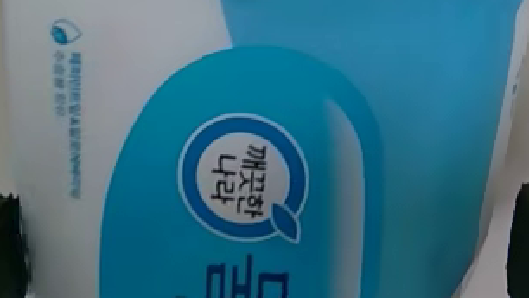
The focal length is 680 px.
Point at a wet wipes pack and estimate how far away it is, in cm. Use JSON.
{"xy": [265, 45], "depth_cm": 9.8}
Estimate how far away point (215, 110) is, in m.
0.100
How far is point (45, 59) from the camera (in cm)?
10.5
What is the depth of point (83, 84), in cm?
10.4
